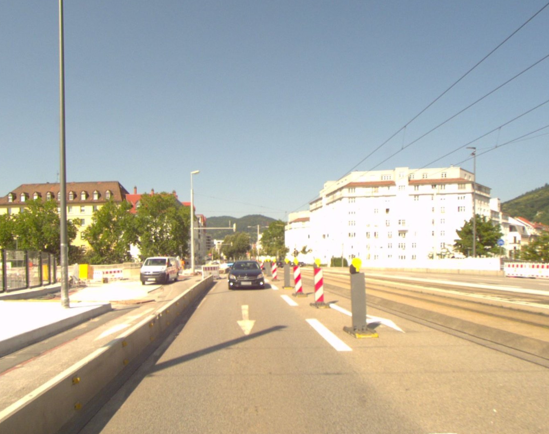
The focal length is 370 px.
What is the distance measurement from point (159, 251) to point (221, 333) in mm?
67564

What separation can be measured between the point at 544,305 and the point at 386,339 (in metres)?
6.40

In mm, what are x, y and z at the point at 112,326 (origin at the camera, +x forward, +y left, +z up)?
(9003, 4264, -2827)

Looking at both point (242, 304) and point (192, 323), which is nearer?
point (192, 323)

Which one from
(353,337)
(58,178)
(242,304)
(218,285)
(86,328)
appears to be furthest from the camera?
(218,285)

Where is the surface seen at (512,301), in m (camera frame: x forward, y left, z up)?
(11.84, -7.11, -2.62)

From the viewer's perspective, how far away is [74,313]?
9.96 m

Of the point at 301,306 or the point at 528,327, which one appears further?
the point at 301,306

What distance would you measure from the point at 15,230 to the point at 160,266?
218 feet

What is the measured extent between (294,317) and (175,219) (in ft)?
215

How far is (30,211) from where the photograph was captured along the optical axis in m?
75.3

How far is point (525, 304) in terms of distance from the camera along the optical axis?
434 inches

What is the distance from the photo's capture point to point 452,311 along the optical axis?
32.5ft

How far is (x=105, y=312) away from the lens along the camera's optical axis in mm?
11237

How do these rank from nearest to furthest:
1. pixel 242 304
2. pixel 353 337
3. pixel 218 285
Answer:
1. pixel 353 337
2. pixel 242 304
3. pixel 218 285

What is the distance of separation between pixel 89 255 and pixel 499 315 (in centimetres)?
8079

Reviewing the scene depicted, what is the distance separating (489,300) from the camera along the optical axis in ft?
39.1

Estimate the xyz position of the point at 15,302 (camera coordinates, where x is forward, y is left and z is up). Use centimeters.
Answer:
(1344, 1038, -334)

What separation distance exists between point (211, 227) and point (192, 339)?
122 feet

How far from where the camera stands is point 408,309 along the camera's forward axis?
33.1 ft

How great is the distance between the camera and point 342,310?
36.6 feet

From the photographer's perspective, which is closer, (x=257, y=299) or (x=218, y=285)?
(x=257, y=299)

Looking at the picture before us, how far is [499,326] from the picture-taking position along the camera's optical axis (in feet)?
25.7
